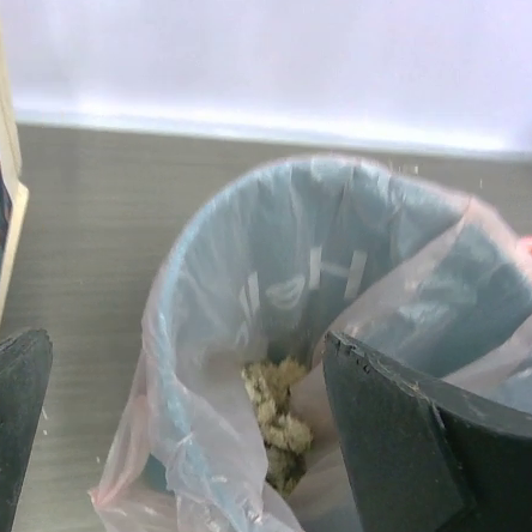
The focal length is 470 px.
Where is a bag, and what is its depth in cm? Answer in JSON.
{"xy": [316, 246], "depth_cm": 35.3}
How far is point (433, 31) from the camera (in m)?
0.600
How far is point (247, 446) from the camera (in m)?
0.230
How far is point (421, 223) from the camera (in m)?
0.301
